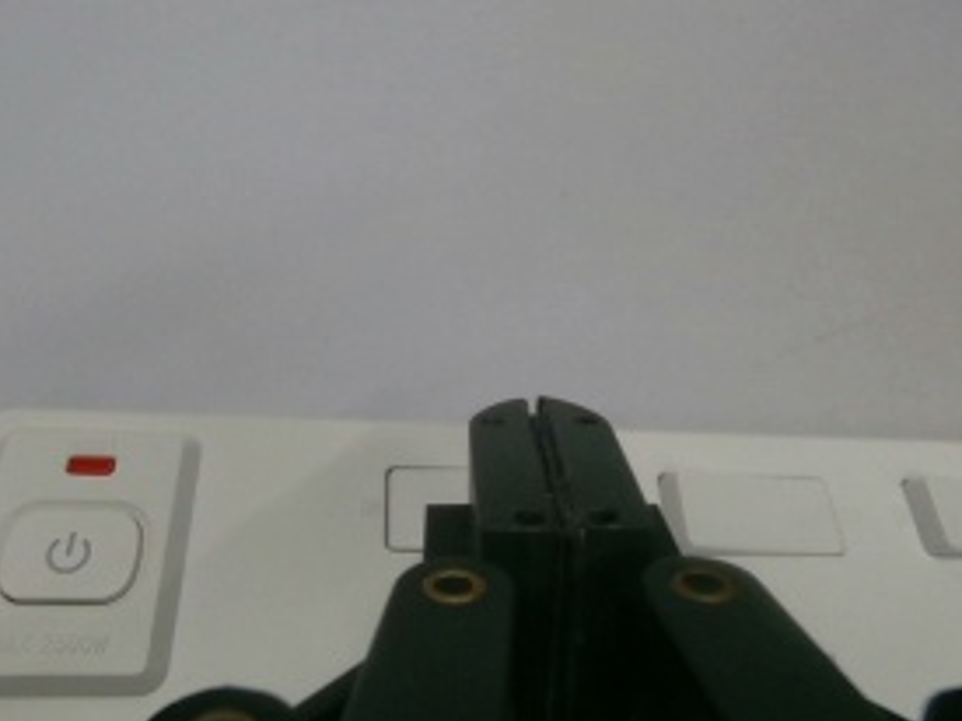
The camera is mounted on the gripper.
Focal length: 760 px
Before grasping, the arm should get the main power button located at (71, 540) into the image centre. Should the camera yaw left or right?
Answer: left
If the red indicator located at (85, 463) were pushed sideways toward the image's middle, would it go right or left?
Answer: right
